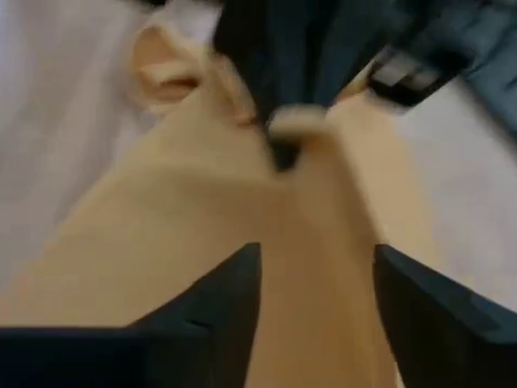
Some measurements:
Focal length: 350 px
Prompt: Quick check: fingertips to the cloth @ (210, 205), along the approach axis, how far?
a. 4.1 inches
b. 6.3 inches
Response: b

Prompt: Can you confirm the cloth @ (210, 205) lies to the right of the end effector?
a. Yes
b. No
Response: b

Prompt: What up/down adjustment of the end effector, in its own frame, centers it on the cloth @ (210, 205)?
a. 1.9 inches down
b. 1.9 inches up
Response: a

